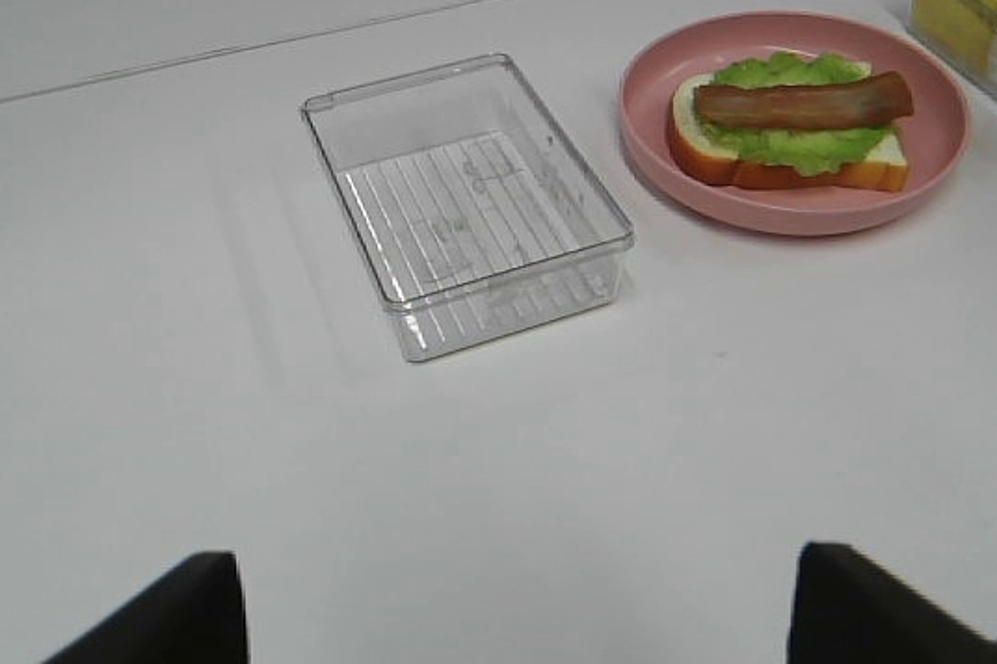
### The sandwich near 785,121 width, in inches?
Just about 5.2in.

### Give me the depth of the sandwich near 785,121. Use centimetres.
Maybe 54.4cm.

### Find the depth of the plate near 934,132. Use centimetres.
Close to 56.0cm.

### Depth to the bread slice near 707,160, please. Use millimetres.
545mm or so.

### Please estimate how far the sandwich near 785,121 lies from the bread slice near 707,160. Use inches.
About 2.0in.

